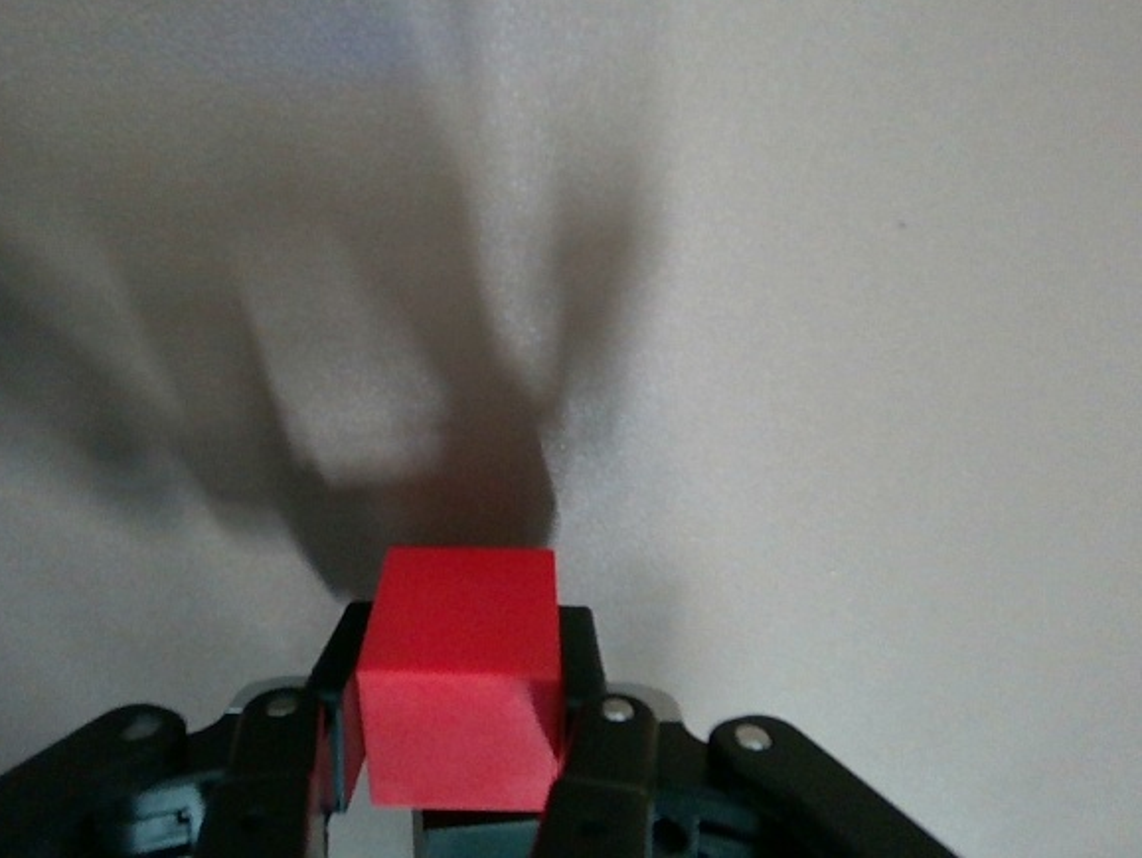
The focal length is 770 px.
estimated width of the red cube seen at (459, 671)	3.4 cm
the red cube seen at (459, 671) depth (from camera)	13.0 cm
